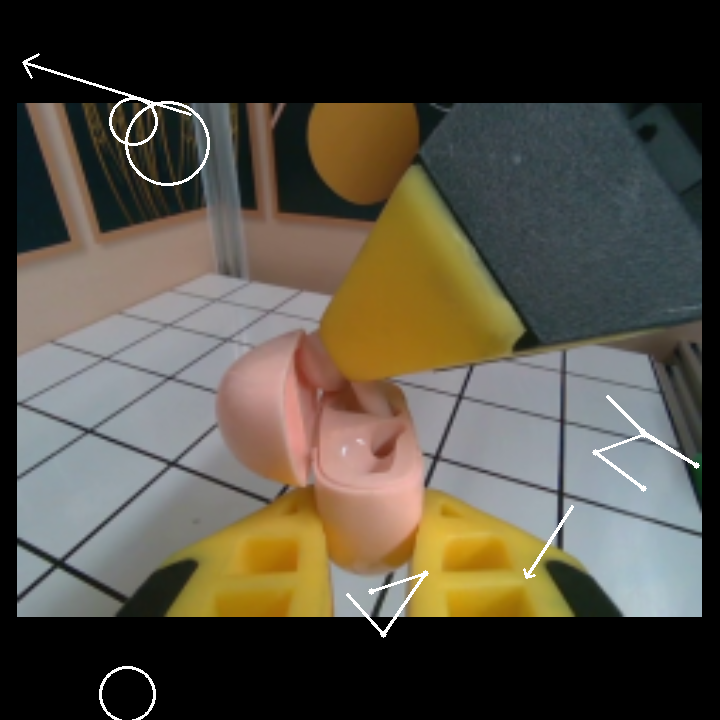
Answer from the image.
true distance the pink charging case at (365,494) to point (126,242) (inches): 26
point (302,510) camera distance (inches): 3
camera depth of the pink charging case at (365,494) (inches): 3
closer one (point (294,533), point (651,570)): point (294,533)
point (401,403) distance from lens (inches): 4
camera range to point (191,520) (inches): 12
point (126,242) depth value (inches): 24
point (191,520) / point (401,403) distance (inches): 11
